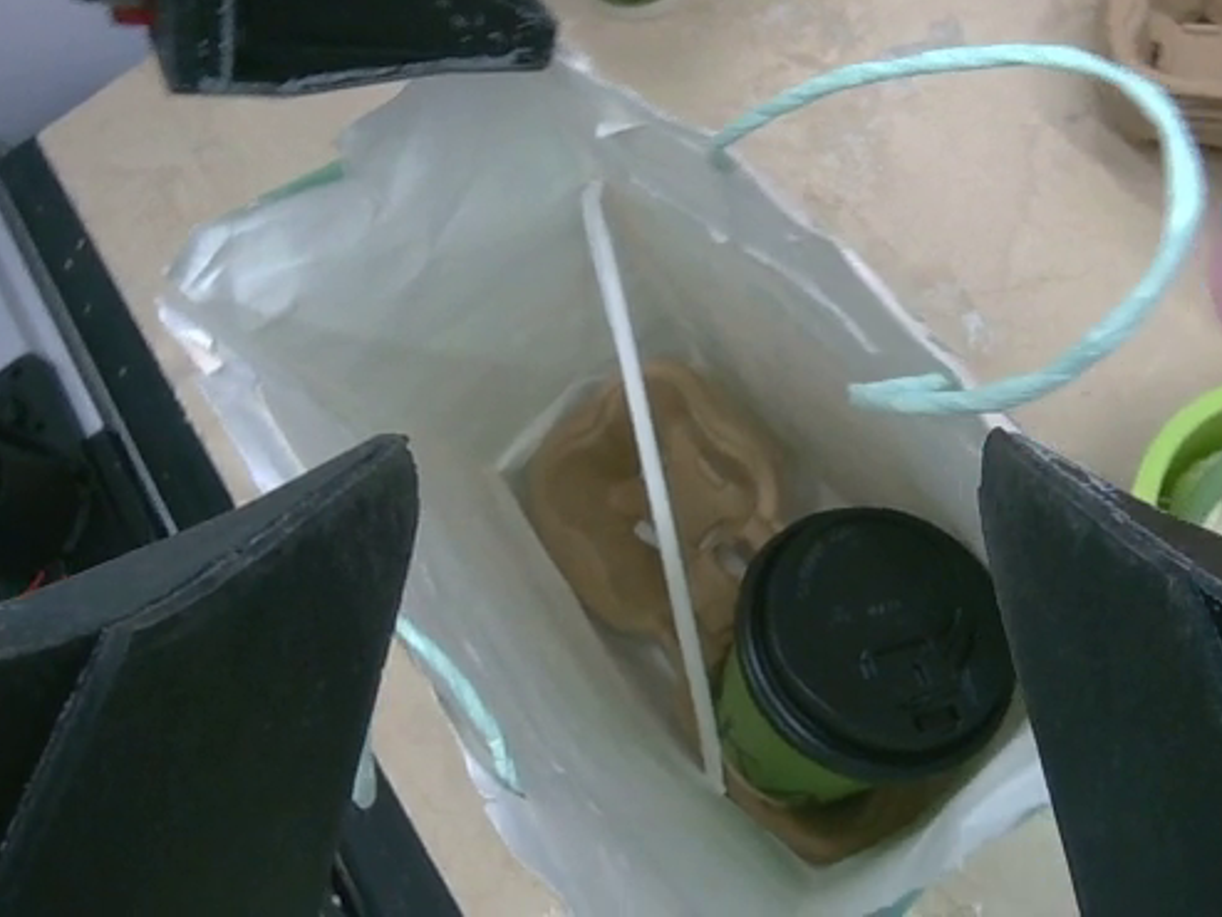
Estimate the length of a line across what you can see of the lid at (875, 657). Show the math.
Physical span ≈ 8.3 cm
Endpoints: (838, 508), (904, 773)
Span in the image = √((904 − 838)² + (773 − 508)²) = 273 px
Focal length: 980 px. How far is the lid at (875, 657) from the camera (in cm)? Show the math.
Distance = focal length × physical span / span in the image = 980 × 8.3 / 273 = 29.8 cm
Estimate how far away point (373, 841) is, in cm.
43.1
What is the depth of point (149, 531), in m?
0.49
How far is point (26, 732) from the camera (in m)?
0.06
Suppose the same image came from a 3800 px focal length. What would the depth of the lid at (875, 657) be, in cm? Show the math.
Distance = focal length × physical span / span in the image = 3800 × 8.3 / 273 = 115.5 cm
